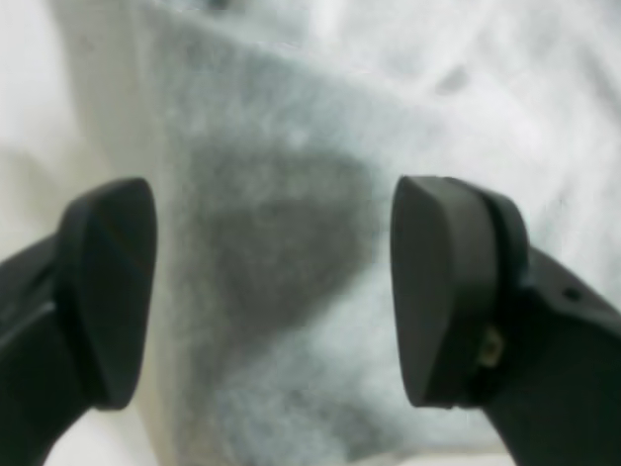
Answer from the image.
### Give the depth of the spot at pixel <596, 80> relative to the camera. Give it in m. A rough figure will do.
0.18

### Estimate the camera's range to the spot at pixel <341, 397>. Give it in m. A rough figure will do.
0.17

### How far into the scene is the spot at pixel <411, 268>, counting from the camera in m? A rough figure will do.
0.10

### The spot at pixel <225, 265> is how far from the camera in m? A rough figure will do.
0.14

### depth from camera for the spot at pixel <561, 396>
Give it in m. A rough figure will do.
0.08

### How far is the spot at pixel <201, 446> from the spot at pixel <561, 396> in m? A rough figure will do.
0.11

